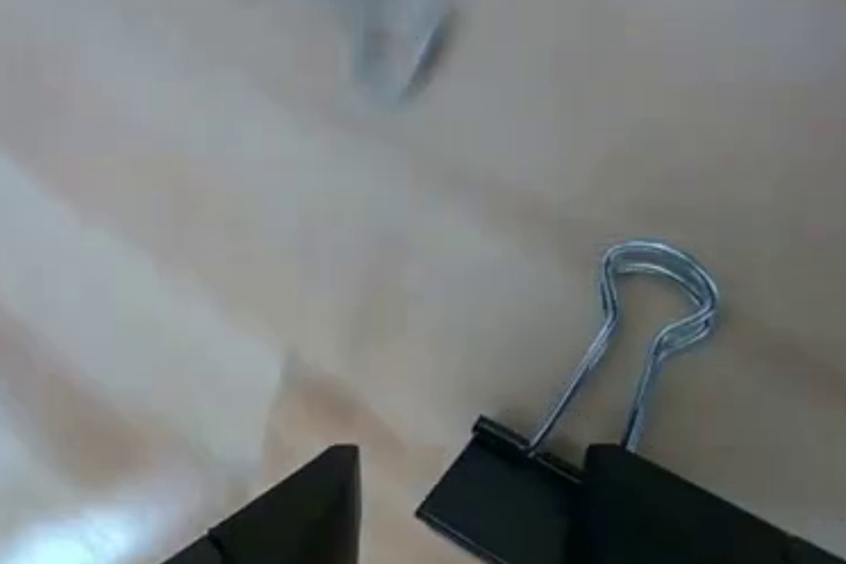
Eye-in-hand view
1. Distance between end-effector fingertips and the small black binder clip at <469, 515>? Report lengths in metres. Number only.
0.009
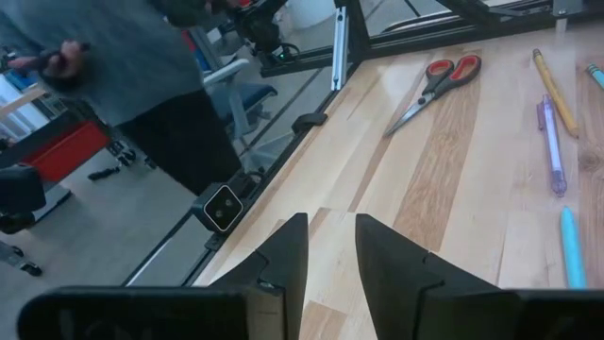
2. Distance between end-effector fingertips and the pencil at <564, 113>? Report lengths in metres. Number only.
0.328
